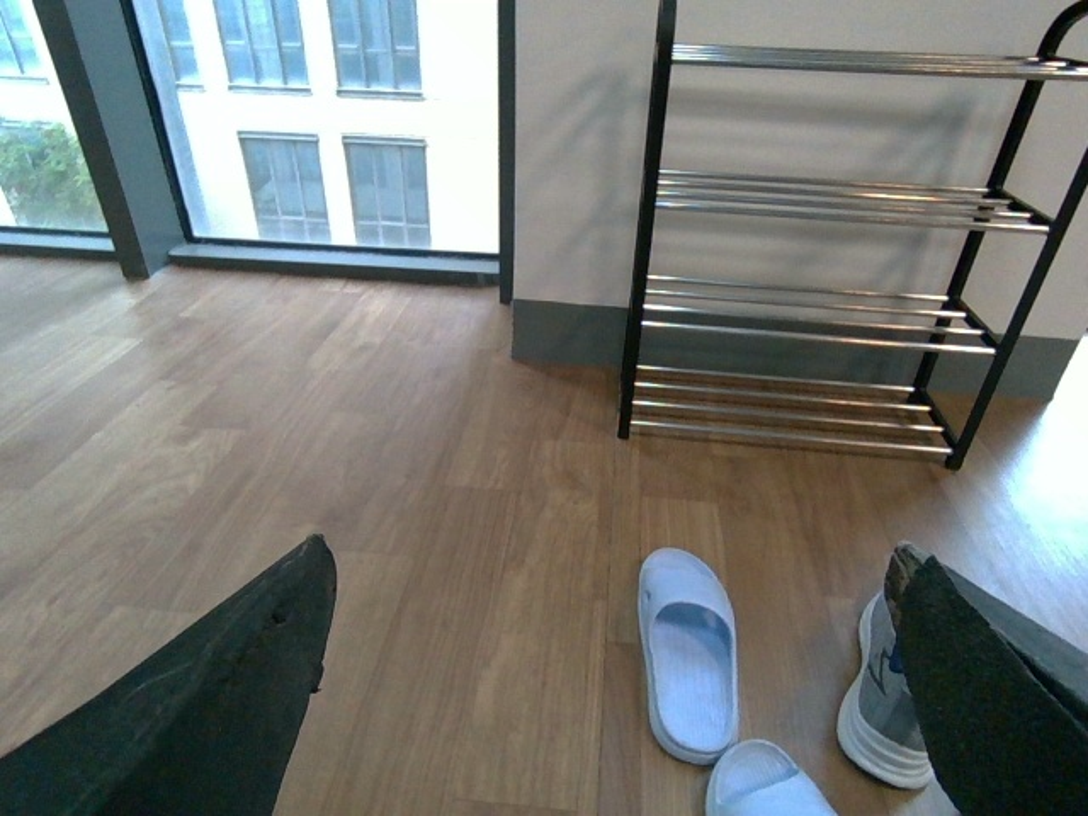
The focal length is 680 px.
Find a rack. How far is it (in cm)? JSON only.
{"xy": [867, 417], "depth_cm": 103.3}
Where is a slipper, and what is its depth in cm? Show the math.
Pixel: (685, 612)
Edge pixels: (644, 660), (735, 651)
Span in the image = √((735 - 644)² + (660 - 651)²) = 91 px
Actual span ≈ 8.8 cm
Depth = focal length · actual span / span in the image = 680 · 8.8 / 91 = 65.8 cm
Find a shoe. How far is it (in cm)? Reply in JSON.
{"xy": [878, 735], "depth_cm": 56.9}
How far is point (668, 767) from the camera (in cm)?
58.9
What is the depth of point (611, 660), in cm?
68.1
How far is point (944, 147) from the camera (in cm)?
91.2
